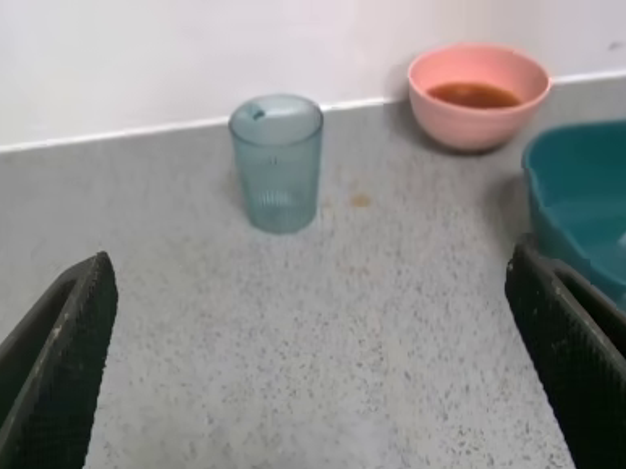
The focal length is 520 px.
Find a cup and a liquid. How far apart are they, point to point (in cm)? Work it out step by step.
Cup: pixel (277, 122), depth ≈ 49.8 cm
Liquid: pixel (479, 96), depth ≈ 61.1 cm
Offset in the image plane ≈ 24.9 cm
Depth offset = 61.1 − 49.8 = 11.3 cm
Distance = √(offset in the image plane² + depth offset²) = √(24.9² + 11.3²) = 27.3 cm
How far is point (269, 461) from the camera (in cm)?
36.9
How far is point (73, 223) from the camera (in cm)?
56.0
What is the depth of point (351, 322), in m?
0.45
